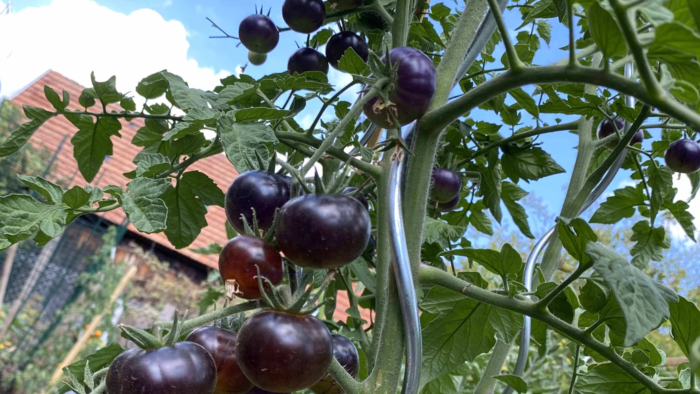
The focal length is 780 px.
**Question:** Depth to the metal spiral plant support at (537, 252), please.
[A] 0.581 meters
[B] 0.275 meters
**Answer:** A

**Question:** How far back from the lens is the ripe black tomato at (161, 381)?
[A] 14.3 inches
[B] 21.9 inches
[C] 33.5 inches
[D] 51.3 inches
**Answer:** A

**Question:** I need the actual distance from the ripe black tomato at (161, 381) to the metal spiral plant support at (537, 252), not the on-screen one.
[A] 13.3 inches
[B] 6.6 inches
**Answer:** A

